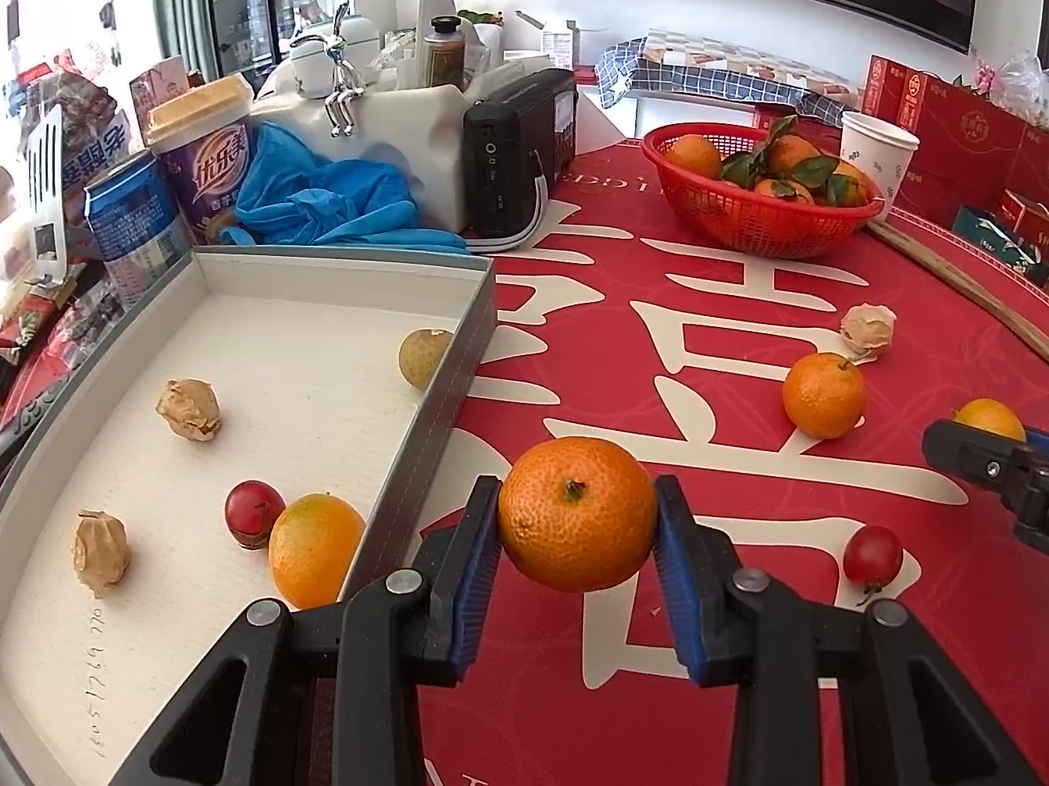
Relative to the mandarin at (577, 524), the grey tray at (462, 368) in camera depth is farther.
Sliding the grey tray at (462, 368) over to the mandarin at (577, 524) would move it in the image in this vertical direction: down.
